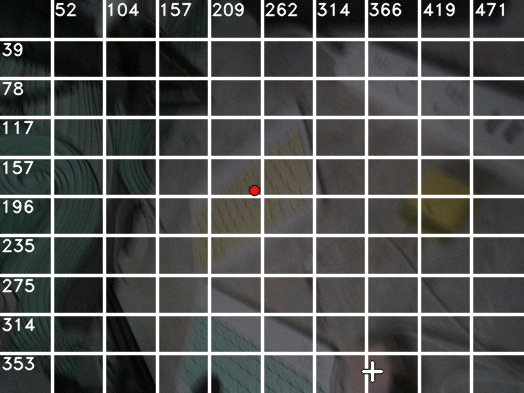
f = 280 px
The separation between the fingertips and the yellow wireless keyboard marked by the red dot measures thirty-one centimetres.
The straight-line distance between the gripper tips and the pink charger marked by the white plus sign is fourteen centimetres.
